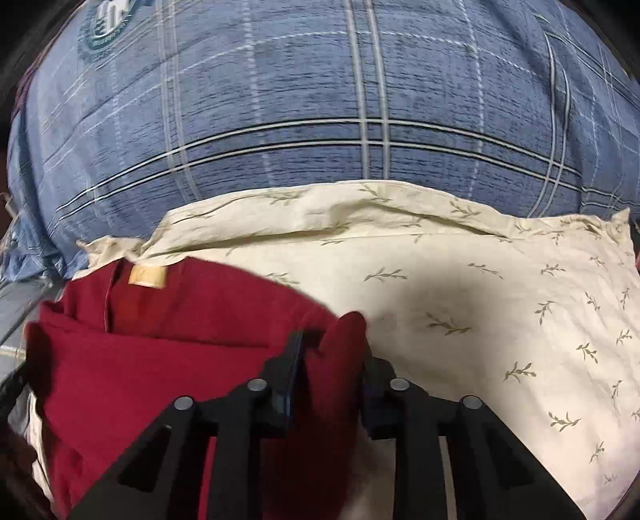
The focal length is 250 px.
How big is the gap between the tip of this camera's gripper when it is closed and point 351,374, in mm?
37

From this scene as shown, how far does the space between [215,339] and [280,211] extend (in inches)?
3.89

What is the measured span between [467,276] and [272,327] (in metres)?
0.12

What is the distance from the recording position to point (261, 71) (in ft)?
0.40

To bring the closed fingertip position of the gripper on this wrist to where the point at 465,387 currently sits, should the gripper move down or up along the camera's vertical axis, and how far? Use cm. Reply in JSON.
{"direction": "down", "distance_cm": 2.1}

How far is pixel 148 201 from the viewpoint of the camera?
18.5 cm

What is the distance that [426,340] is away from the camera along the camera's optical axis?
12.0 centimetres

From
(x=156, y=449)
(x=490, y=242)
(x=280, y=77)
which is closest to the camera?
(x=156, y=449)

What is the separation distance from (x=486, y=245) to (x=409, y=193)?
70 mm

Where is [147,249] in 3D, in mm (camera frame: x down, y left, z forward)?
(-25, 190, 215)

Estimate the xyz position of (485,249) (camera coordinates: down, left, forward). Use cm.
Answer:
(-1.8, -11.6, 15.0)

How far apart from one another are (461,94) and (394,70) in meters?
0.05

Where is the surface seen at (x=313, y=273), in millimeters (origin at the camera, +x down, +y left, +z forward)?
(0, 7, 163)

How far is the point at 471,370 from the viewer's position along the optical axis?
0.10 meters

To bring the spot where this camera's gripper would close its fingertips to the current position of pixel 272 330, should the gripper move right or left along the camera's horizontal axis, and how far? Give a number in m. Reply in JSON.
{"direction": "left", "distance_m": 0.030}

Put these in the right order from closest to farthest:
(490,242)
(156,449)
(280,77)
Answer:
1. (156,449)
2. (280,77)
3. (490,242)

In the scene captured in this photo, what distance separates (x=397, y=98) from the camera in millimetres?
123

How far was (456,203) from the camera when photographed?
0.15 metres

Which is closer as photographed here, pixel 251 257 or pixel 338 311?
pixel 338 311

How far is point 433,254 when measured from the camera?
15.5 cm

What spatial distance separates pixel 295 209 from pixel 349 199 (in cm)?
3.9

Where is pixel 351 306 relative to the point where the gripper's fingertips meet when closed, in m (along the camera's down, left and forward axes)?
(-0.017, -0.015, 0.013)

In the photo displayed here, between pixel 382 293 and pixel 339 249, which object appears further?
pixel 339 249

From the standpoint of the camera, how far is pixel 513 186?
0.14m

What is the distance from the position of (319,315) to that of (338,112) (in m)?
0.13

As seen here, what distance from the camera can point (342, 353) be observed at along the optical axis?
0.10 meters

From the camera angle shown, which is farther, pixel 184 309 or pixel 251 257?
pixel 251 257
